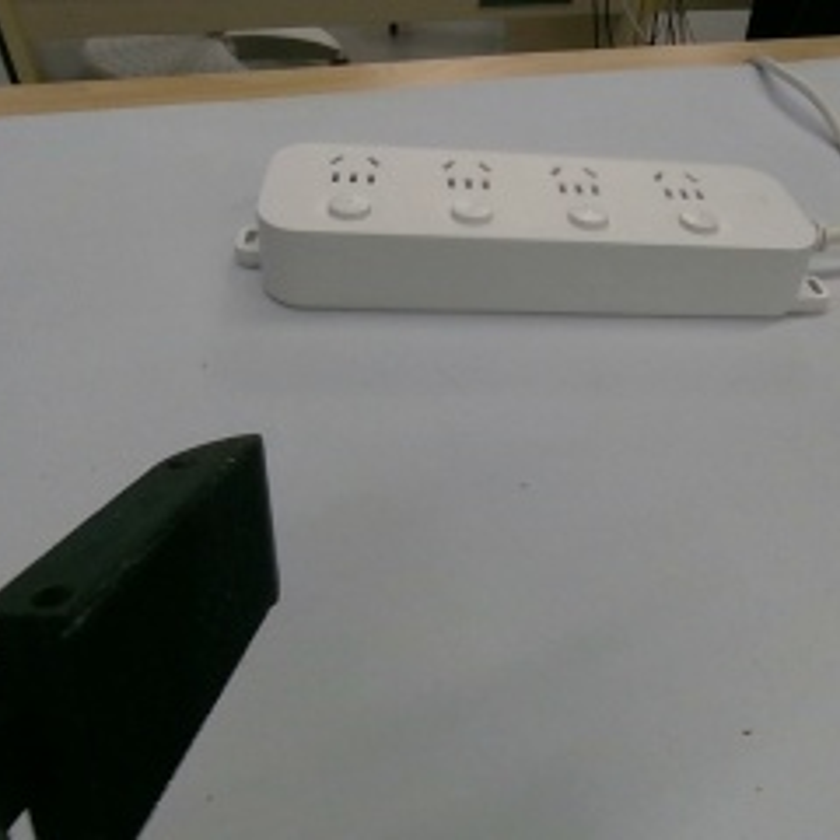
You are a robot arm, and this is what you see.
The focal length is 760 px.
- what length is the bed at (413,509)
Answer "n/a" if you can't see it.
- n/a
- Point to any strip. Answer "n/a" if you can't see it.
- (537,225)
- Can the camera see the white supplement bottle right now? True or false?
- False.
